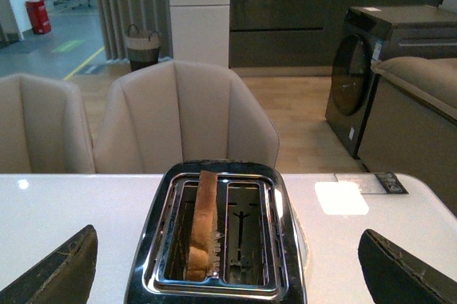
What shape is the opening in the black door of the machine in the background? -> Round
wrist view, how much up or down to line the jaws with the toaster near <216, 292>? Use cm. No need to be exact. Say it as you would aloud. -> down by fifteen centimetres
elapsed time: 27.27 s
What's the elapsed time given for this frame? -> 27.27 s
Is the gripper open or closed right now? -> The gripper is open, with its two fingers wide apart.
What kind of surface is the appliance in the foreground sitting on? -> It's sitting on a plain white tabletop.
